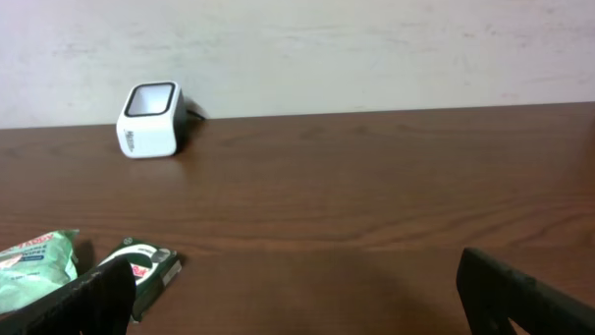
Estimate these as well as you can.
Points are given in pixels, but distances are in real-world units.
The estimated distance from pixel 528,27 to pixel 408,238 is forty-five centimetres.
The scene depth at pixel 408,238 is thirty-two centimetres.
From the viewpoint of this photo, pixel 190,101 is sixty centimetres away.
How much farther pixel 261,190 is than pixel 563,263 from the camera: twelve centimetres.
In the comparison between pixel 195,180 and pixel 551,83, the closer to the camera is pixel 195,180.
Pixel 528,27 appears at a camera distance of fifty-three centimetres.
